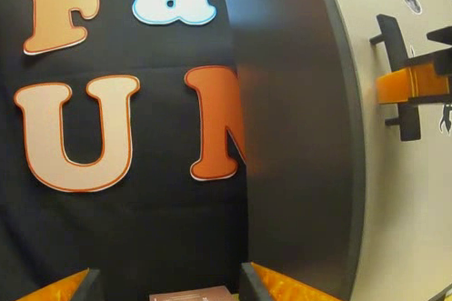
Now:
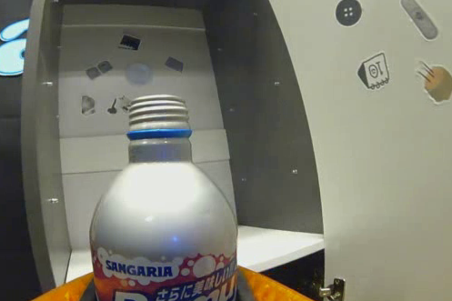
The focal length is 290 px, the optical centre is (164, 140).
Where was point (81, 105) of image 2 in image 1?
hidden
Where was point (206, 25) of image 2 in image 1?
out of view
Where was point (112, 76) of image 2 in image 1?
hidden
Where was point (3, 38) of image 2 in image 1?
out of view
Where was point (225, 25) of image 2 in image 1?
out of view
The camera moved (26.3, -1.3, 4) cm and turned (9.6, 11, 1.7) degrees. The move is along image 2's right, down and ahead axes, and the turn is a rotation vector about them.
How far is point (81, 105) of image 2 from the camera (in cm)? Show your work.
Match in image 1: hidden, so can't triangulate
Estimated depth: about 55.9 cm
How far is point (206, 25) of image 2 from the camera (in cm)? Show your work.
Match in image 1: out of view, so can't triangulate
Estimated depth: about 67.1 cm
